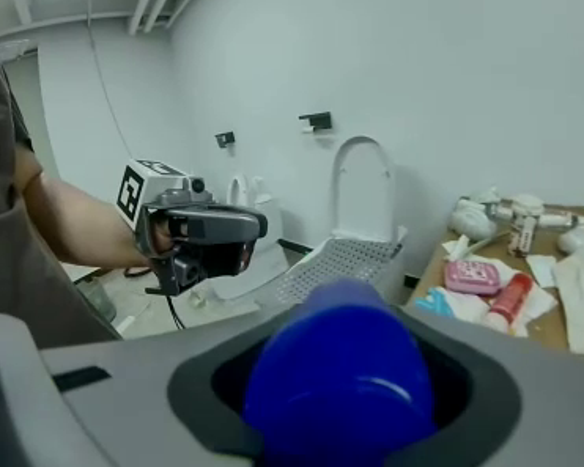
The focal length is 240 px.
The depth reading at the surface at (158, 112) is 2.43 m.
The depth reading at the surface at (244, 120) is 1.78 m.
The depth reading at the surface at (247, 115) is 1.73 m.
